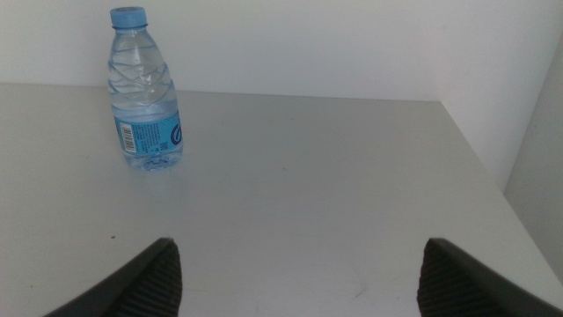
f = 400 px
Prompt: What's the range from the camera to the bottle in centimetres?
Response: 38.8 centimeters.

Prompt: The bottle is the target. How far do I shift sideways and vertically to align in centimetres?
Response: Left 14.5 centimeters, up 0.8 centimeters.

